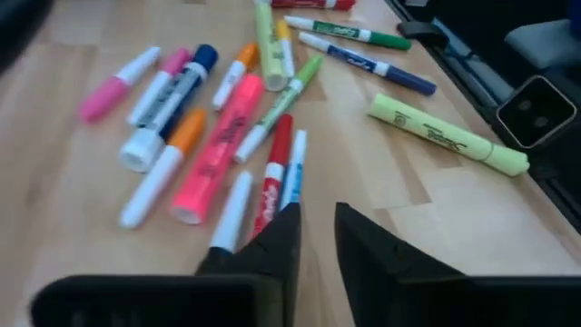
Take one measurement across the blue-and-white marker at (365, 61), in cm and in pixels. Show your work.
Real size ≈ 13.5 cm
Opposite edges: (300, 34), (435, 91)
Size in the image = √((435 − 300)² + (91 − 34)²) = 147 px
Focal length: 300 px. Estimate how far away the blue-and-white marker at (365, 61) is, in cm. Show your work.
Distance = focal length × real size ÷ size in the image = 300 × 13.5 ÷ 147 = 27.6 cm
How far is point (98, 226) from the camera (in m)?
0.147
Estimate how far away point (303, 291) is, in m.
0.145
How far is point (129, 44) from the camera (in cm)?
24.1
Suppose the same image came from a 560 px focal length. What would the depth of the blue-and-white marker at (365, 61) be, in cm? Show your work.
Distance = focal length × real size ÷ size in the image = 560 × 13.5 ÷ 147 = 51.4 cm
